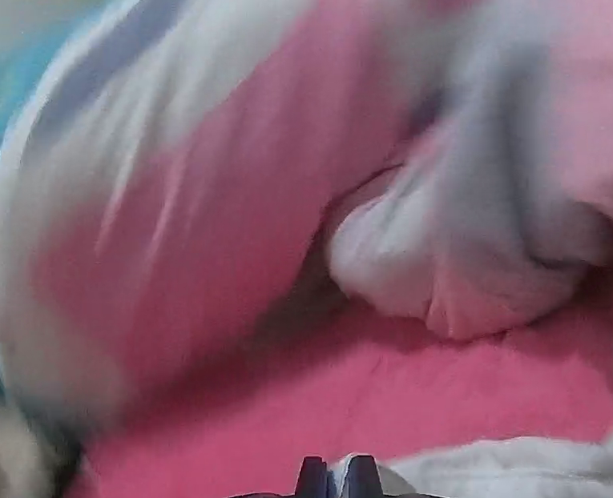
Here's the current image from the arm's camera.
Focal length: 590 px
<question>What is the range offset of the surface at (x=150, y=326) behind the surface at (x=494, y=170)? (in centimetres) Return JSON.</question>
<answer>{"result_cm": 17.2}</answer>
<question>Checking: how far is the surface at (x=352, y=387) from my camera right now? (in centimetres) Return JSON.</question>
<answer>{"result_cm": 32.3}</answer>
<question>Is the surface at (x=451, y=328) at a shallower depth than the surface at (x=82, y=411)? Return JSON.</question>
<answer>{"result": true}</answer>
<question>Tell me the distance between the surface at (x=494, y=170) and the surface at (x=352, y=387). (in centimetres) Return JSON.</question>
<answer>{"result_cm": 16.8}</answer>
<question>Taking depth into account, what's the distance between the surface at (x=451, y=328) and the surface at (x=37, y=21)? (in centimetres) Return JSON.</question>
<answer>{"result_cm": 183.5}</answer>
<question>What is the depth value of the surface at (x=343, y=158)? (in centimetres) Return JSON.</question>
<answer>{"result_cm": 31.5}</answer>
